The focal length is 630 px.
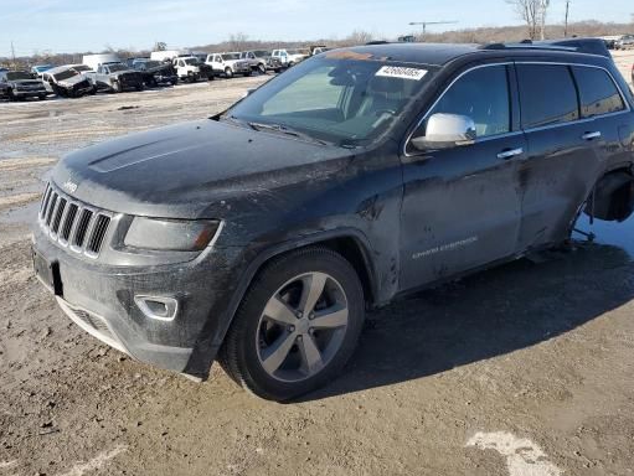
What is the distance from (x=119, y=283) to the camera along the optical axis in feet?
9.51

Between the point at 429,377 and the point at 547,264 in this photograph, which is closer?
the point at 429,377

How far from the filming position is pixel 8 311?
4.56 m

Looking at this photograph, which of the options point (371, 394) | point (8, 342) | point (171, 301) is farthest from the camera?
point (8, 342)

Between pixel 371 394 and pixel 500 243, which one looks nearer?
pixel 371 394

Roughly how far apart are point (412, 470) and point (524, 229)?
7.01 feet

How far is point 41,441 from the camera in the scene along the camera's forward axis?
3.09 meters

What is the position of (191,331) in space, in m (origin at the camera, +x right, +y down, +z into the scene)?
(-0.57, 0.43, 2.91)

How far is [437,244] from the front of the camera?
378cm

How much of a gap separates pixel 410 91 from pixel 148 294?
77.8 inches

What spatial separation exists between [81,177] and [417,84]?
2.00 metres

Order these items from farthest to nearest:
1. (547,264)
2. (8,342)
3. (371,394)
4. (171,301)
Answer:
(547,264)
(8,342)
(371,394)
(171,301)

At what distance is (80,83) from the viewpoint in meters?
33.8

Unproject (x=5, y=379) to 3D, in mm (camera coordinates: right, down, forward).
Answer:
(-1785, 814, 3660)

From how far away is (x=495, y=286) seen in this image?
4782 mm

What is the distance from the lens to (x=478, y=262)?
4.12 metres

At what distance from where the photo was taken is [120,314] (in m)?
2.95

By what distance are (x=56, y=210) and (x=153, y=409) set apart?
1188 mm

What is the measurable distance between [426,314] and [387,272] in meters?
0.93

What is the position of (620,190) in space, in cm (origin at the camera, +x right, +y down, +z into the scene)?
(262, -41, 540)

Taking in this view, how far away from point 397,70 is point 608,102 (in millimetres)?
2127

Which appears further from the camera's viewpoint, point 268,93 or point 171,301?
point 268,93

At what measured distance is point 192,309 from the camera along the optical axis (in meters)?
2.88
